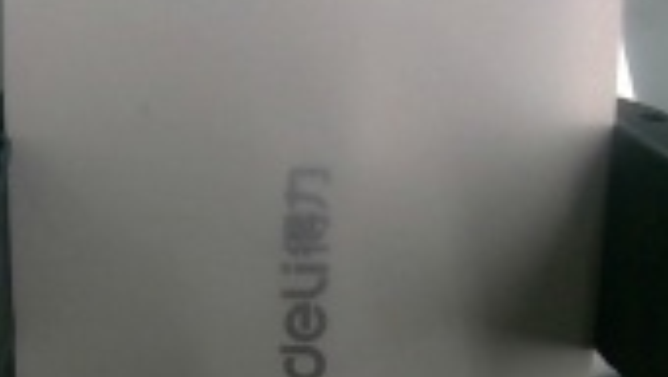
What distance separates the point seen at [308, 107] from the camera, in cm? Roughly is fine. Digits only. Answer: 9
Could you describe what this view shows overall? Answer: A pale, flat surface fills almost the whole blurry view, with the word "deli" and Chinese characters printed sideways on it. Dark shapes show at the left and right edges, and a shadow falls across the lower right of the surface.
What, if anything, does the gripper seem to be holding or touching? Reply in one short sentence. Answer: It seems to be holding a pale, flat-faced object with "deli" printed on it.
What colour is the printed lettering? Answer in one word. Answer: Grey
